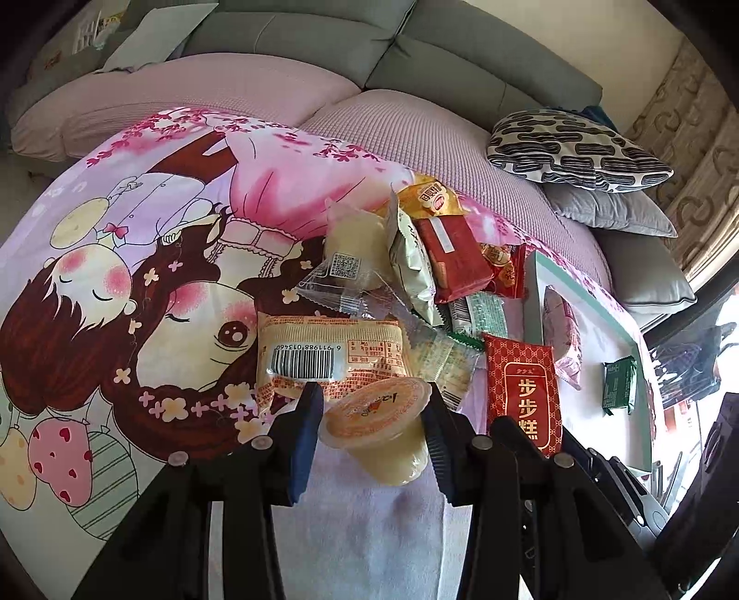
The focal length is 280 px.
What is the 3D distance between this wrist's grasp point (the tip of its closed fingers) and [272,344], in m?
0.056

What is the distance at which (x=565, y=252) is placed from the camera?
0.418 meters

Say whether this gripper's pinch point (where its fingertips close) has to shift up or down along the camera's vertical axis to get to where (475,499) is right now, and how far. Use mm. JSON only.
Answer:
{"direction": "down", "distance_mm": 17}

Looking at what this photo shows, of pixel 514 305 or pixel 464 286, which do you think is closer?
pixel 464 286

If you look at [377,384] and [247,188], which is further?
[247,188]

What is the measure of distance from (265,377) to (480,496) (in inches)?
4.41

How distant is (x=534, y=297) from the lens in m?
0.259

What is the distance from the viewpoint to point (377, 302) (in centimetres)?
19.0

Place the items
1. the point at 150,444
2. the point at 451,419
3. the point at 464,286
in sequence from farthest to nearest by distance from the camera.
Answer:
1. the point at 464,286
2. the point at 150,444
3. the point at 451,419

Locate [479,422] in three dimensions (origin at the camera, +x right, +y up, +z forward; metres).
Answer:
(0.084, -0.079, 0.194)

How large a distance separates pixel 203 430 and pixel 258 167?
9.69 inches

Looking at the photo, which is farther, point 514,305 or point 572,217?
point 572,217

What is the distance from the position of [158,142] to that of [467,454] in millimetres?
399

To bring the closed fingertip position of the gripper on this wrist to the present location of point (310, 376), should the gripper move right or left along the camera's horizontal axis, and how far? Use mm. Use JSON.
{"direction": "left", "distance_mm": 28}

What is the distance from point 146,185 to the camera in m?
0.181

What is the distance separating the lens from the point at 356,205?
10.62 inches

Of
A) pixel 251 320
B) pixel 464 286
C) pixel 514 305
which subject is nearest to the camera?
pixel 251 320

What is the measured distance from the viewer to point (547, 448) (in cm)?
13.6

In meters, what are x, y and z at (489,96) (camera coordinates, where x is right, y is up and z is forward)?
(0.382, 0.701, 0.630)

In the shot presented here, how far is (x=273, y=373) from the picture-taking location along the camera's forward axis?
0.136 metres

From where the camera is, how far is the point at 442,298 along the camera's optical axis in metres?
0.207

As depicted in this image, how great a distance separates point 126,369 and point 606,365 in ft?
1.650

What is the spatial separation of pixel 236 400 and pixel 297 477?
9.5 centimetres

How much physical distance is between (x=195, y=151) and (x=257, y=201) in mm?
117

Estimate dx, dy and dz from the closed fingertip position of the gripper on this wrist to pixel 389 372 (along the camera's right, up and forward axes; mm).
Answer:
(11, 7, 15)

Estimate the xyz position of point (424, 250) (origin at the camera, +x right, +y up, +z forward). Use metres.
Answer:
(0.040, 0.049, 0.197)

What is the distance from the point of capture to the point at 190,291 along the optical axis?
0.559 feet
